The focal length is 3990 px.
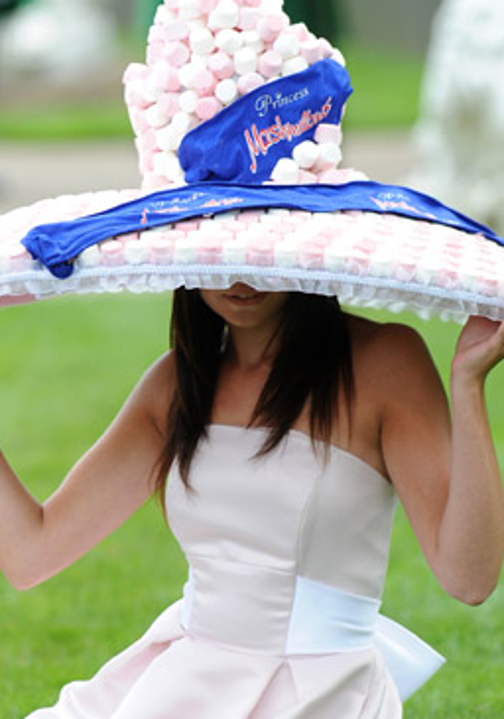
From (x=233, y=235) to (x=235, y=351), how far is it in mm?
859

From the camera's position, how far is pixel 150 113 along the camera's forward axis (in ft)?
19.0

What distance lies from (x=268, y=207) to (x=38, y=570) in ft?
3.36

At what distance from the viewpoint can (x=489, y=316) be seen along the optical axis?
5.22 m

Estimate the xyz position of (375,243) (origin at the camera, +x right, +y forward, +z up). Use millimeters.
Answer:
(161, 5235, 152)

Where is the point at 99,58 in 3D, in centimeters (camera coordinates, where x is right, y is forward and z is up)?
(-127, 3312, 250)

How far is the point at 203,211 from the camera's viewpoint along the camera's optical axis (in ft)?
17.6

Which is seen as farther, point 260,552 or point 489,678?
point 489,678

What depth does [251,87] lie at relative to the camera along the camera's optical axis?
569 centimetres

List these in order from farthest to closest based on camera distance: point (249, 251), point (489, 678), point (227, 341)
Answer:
1. point (489, 678)
2. point (227, 341)
3. point (249, 251)

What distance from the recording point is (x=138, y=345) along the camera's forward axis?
49.4 feet

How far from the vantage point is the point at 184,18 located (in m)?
5.77

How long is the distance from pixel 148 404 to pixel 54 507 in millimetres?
221

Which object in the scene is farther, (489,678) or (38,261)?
(489,678)

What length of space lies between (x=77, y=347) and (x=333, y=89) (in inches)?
369

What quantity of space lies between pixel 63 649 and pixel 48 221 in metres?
3.32

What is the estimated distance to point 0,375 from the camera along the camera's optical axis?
14257mm

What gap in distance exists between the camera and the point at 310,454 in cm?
584

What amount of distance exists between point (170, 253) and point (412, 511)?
0.61 metres

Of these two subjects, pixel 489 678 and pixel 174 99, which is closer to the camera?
pixel 174 99

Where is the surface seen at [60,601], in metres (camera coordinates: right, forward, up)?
(-0.46, 9.63, -0.59)

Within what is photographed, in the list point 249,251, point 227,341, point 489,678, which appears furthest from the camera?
point 489,678

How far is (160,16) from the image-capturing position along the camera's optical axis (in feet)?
19.2
